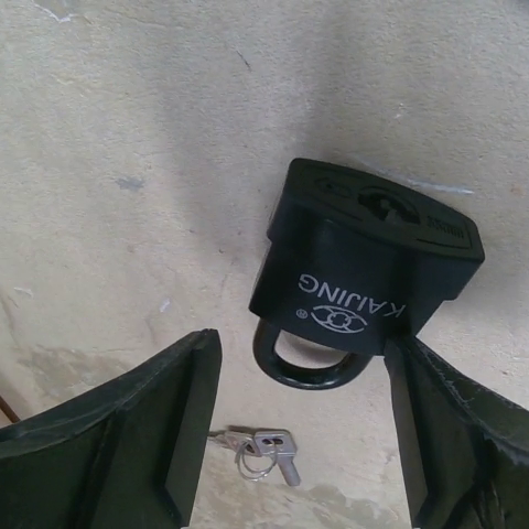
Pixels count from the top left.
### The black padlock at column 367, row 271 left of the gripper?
no

